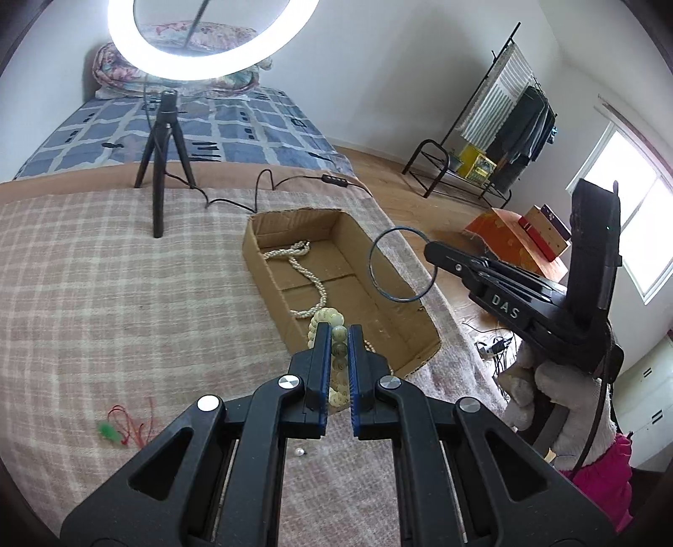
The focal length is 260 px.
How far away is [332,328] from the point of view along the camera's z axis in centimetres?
11.8

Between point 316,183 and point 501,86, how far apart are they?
72.58 inches

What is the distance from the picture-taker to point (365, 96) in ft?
5.06

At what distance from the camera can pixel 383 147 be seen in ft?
6.49

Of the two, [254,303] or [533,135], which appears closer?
[254,303]

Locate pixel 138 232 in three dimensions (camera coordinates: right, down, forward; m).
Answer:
(-0.286, -0.048, 0.290)

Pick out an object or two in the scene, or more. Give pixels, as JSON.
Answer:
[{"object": "white knit glove", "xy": [560, 400]}, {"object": "green charm", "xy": [108, 429]}]

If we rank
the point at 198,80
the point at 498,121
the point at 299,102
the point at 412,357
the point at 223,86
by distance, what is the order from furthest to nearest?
the point at 498,121, the point at 299,102, the point at 223,86, the point at 412,357, the point at 198,80

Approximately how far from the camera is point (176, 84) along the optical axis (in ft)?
2.19

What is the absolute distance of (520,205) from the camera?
7.894 ft

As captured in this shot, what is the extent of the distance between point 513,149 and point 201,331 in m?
2.41

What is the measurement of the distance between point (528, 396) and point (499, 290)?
9.1 centimetres

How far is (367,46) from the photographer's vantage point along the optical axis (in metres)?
1.22

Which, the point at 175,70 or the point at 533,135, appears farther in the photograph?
the point at 533,135

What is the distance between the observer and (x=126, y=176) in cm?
33.9

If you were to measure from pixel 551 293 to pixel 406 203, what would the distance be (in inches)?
60.20

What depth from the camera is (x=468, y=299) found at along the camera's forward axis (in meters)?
1.16

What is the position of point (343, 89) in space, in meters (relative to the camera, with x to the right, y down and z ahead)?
(0.042, -1.171, 1.446)
